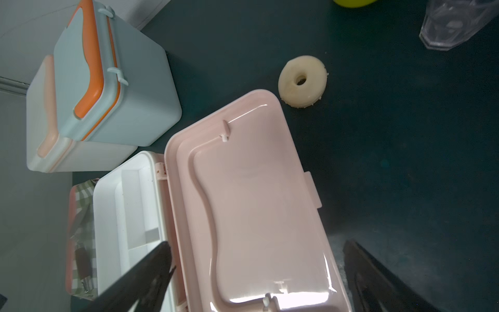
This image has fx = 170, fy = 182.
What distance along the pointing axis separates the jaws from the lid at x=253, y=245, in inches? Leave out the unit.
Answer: 2.6
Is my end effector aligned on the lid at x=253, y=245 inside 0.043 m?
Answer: no
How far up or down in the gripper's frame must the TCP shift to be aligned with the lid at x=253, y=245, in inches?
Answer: 3.1 down
